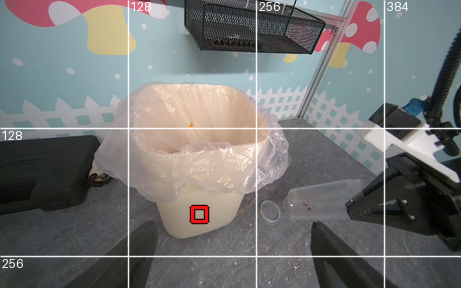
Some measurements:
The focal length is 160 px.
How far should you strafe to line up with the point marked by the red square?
The off-center distance of the point marked by the red square from the gripper centerline is 6.0 cm left.
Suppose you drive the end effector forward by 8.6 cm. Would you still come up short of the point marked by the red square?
yes
